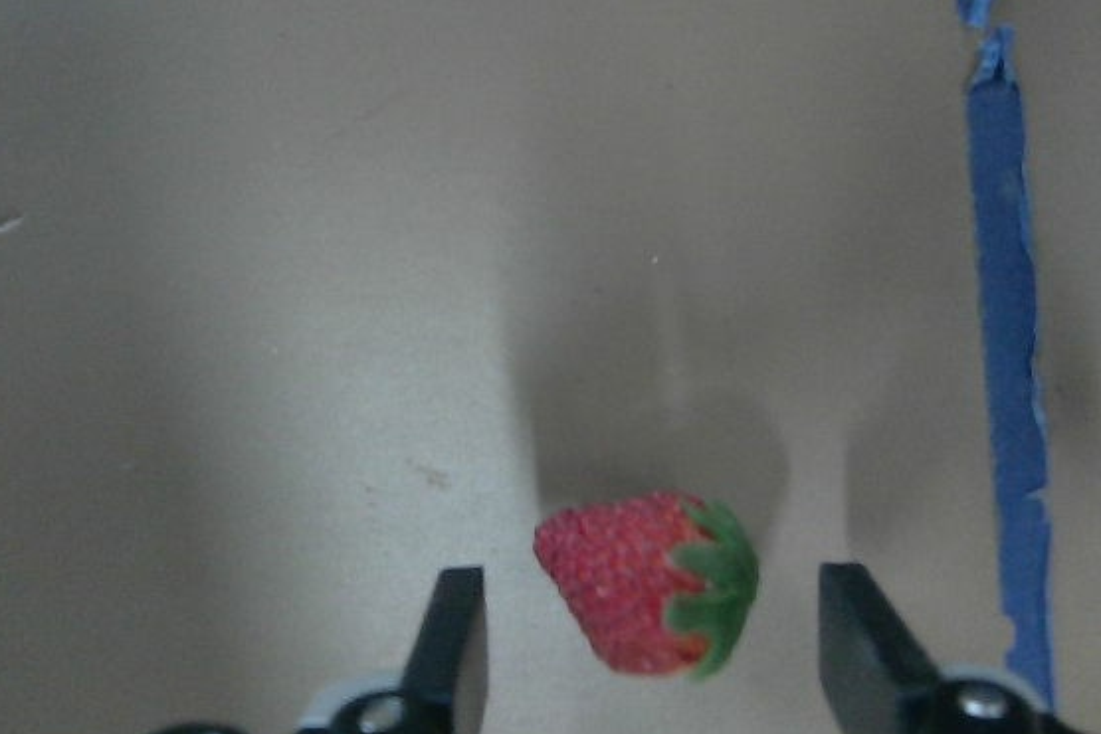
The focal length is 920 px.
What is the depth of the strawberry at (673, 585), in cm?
16.9
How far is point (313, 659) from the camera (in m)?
0.186
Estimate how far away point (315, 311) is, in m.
0.178
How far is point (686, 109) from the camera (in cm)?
16.6
